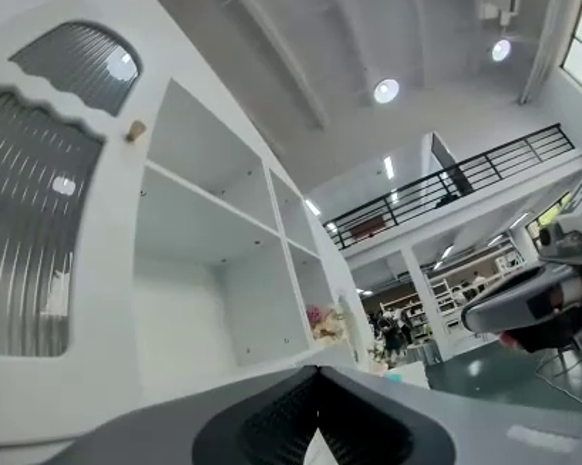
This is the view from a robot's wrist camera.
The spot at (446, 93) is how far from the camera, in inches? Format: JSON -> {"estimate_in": 155.1}
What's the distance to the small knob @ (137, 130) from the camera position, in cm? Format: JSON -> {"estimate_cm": 25.4}
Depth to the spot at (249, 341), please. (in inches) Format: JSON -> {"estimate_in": 21.2}
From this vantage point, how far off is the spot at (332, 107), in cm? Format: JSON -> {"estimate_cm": 455.0}
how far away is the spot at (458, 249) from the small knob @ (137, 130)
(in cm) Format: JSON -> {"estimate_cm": 709.9}
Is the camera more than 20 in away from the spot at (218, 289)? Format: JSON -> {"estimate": true}
